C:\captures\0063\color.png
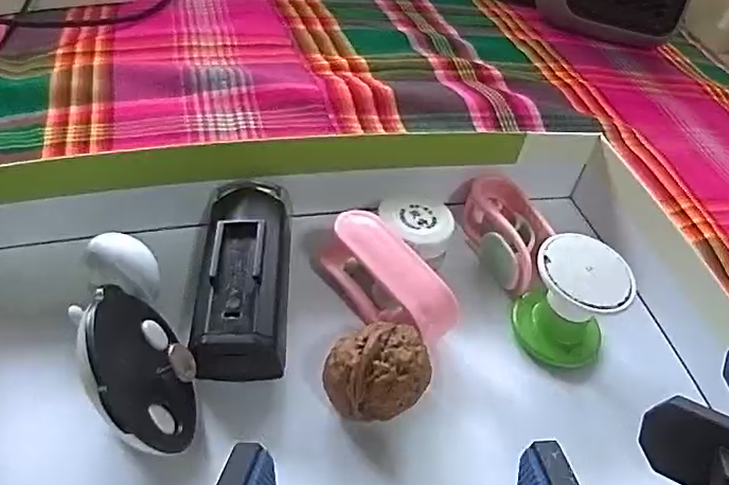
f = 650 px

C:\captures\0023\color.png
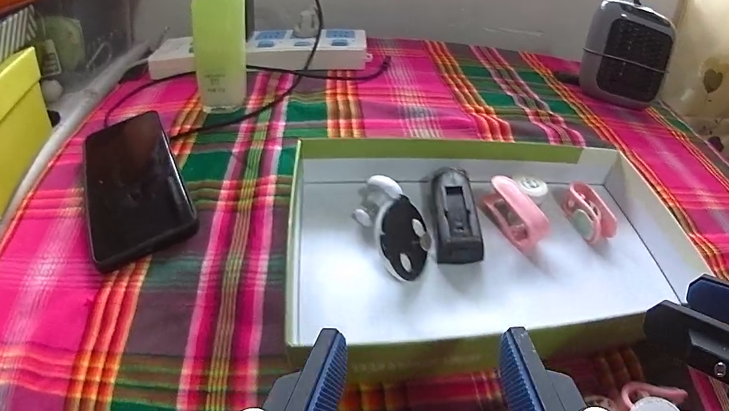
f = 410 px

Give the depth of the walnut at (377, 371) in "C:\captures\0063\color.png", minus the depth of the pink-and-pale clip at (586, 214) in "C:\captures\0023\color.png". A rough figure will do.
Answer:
-9 centimetres
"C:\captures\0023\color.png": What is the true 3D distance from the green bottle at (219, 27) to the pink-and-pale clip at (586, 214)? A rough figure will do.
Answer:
about 32 centimetres
